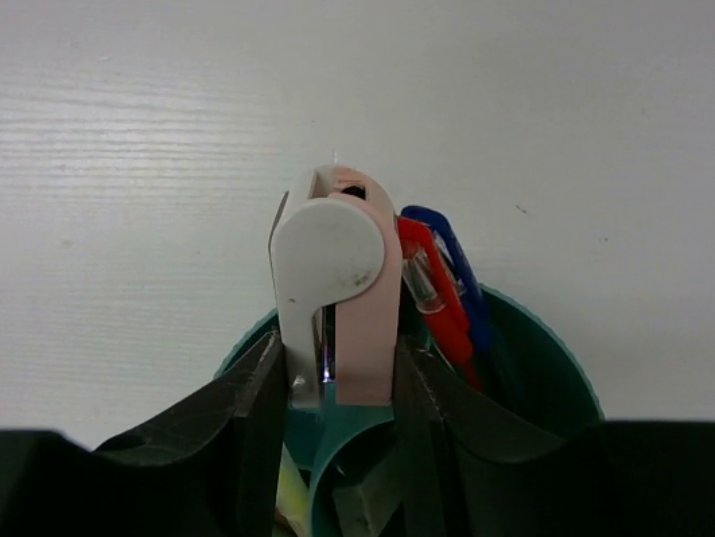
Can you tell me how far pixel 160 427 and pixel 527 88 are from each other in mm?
254

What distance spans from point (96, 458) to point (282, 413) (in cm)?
9.9

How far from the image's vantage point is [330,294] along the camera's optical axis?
125 mm

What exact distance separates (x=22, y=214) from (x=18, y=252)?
19 mm

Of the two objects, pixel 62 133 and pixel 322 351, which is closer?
pixel 322 351

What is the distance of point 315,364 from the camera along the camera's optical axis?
0.444ft

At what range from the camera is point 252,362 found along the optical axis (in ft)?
0.381

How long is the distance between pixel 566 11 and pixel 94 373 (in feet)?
1.001

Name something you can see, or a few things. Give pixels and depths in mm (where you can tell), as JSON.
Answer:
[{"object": "tan eraser", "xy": [362, 508]}, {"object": "red pen", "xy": [438, 306], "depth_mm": 160}, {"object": "organiser", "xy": [544, 366]}]

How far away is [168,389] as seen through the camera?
0.889 ft

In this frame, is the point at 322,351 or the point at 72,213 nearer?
the point at 322,351

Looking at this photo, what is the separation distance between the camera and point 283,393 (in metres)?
0.134

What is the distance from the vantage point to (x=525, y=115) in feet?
0.898

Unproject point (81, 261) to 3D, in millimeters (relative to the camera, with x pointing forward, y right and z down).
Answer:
(266, -141, -3)

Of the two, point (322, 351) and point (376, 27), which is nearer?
point (322, 351)

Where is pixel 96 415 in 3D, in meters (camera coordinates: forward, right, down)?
(0.270, -0.136, 0.077)

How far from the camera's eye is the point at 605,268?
0.280m

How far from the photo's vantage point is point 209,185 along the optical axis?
26.7 centimetres
